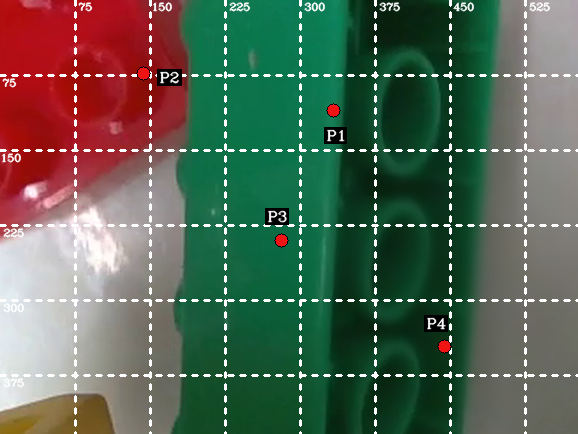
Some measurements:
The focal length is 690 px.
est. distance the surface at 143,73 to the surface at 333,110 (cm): 3
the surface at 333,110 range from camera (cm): 6
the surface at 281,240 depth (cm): 7
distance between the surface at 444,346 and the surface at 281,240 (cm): 3
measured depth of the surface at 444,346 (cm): 8
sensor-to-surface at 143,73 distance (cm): 8
